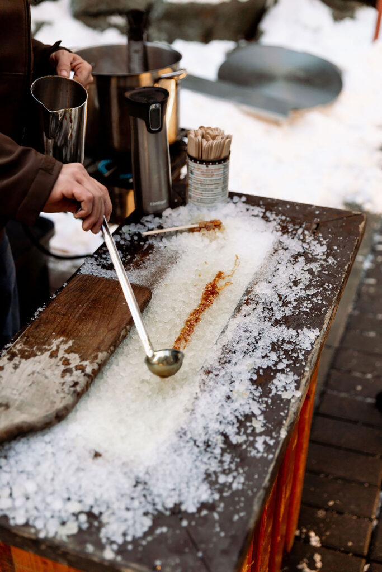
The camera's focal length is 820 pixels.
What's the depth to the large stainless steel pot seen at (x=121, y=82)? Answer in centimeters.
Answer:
178.8cm, roughly.
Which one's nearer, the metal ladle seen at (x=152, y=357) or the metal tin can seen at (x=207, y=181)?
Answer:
Pretty sure it's the metal ladle.
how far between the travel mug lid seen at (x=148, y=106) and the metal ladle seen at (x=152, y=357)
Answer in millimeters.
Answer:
Looks like 564mm.
